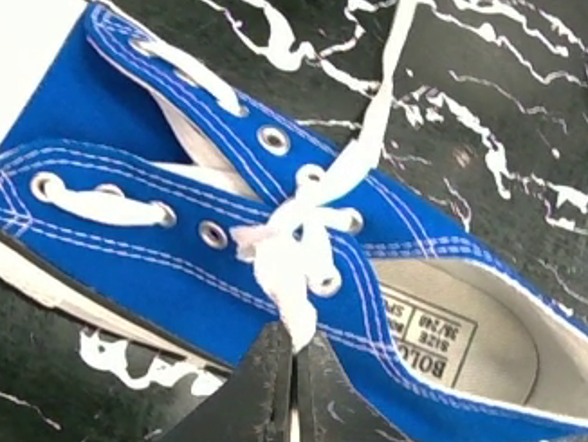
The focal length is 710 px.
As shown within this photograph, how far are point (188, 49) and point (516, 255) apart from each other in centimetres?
15.5

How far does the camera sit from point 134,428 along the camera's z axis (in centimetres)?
23.8

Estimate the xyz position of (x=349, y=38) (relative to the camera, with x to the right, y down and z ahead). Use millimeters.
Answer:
(22, -73, 285)

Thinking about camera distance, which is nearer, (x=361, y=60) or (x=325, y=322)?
(x=325, y=322)

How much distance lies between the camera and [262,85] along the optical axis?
0.27m

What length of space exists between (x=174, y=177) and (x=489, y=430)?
12.3 cm

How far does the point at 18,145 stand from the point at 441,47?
0.575 feet

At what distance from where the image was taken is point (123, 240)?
214 millimetres

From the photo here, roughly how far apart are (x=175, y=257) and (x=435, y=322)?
0.10 meters

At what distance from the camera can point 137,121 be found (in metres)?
0.21

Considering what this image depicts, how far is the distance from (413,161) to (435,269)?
0.05 metres

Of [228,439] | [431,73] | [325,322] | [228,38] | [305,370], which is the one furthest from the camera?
[431,73]

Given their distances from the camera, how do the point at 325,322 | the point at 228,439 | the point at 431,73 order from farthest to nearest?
the point at 431,73, the point at 325,322, the point at 228,439

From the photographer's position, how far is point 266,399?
10.0cm

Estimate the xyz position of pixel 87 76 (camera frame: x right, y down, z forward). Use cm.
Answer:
(-6.1, -4.2, 21.0)

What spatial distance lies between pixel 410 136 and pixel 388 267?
0.208 feet

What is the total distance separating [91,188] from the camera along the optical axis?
20.7 centimetres

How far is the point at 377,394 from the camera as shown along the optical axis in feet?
0.71

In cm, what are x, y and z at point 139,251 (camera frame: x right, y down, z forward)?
(-4.7, 0.9, 21.5)

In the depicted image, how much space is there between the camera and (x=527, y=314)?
0.24 metres

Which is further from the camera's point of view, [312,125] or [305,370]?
[312,125]

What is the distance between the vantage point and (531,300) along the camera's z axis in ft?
0.71

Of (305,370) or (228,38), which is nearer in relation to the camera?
(305,370)
